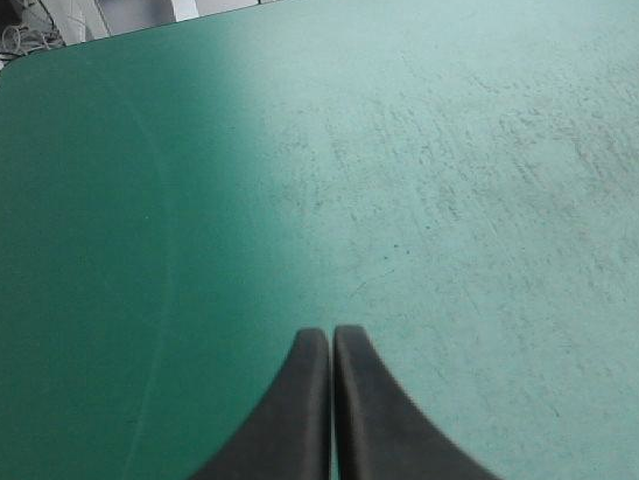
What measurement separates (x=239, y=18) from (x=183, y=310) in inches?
16.79

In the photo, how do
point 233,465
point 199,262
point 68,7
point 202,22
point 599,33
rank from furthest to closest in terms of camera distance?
point 68,7 → point 202,22 → point 599,33 → point 199,262 → point 233,465

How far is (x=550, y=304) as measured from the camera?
38.4 centimetres

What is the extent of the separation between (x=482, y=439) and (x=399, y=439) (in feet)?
0.928

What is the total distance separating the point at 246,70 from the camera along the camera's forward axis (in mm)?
623

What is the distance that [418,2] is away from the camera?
667mm

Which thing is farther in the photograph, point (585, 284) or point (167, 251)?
point (167, 251)

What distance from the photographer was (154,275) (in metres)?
0.449

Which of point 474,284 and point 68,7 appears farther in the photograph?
point 68,7

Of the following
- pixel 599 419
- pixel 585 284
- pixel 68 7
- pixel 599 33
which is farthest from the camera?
pixel 68 7

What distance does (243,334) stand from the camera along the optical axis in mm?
402

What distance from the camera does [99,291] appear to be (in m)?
0.445

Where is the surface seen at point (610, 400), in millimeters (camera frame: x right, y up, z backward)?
(168, -92, -338)

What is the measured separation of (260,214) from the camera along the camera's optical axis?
0.476 meters

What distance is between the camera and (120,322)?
423 millimetres

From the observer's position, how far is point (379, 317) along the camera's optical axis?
39.6cm

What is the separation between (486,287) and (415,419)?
333 mm

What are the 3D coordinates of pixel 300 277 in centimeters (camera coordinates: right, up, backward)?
(-1.4, -2.8, -42.8)

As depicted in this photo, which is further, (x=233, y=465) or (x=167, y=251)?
(x=167, y=251)

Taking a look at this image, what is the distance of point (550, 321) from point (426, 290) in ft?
0.269

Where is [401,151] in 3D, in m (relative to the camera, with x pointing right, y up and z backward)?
(0.072, 0.078, -0.503)

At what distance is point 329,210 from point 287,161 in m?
0.076

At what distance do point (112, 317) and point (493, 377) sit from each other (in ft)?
0.881
